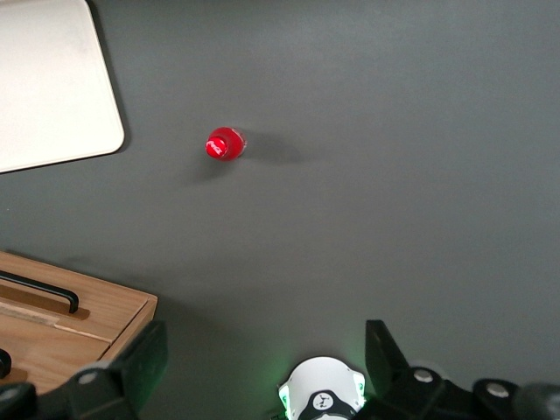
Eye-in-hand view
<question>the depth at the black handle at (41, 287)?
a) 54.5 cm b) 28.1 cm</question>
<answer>a</answer>
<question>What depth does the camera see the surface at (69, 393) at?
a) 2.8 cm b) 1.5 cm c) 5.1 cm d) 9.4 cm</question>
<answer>d</answer>
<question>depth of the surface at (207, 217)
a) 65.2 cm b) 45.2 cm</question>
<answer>a</answer>
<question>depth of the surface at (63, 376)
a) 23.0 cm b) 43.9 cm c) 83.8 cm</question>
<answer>b</answer>
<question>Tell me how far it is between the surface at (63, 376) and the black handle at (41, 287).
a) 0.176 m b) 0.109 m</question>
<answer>a</answer>
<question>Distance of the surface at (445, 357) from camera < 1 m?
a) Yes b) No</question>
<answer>a</answer>
